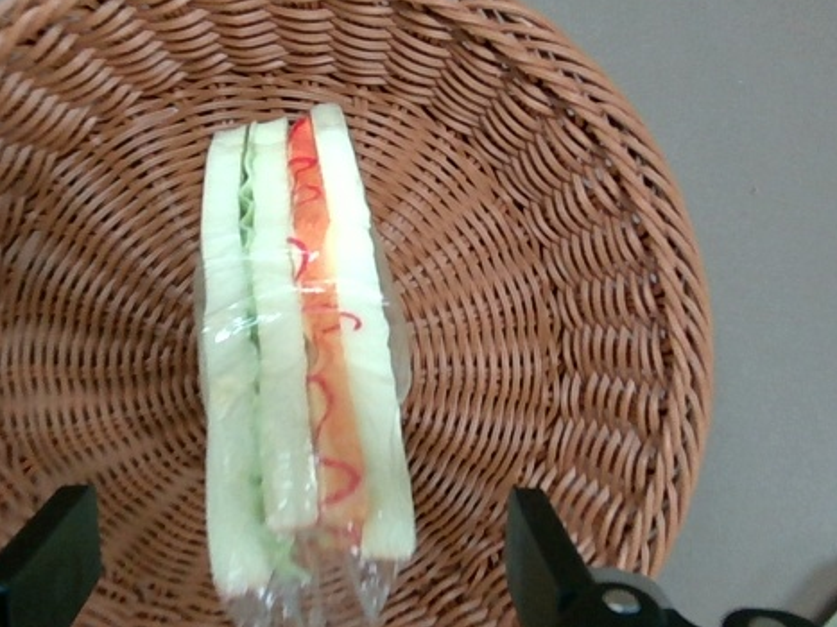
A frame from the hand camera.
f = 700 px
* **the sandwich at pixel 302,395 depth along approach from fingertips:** 1.4 centimeters
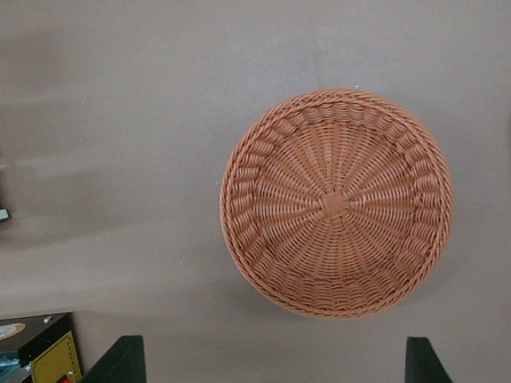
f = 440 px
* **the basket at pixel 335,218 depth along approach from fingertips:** 43.8 centimeters
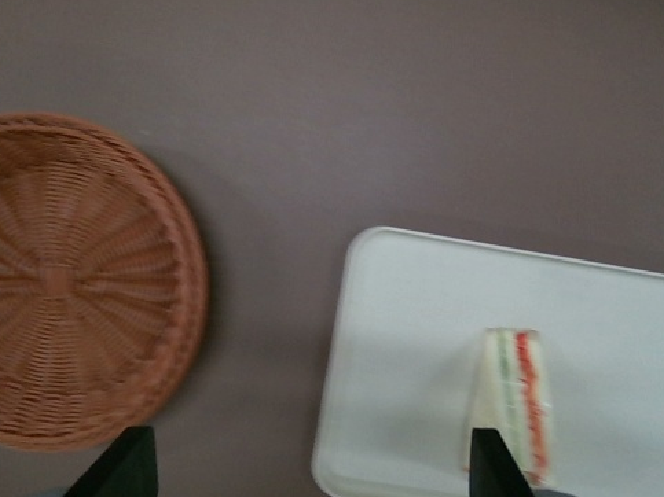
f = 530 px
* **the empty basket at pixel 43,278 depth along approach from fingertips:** 33.5 centimeters
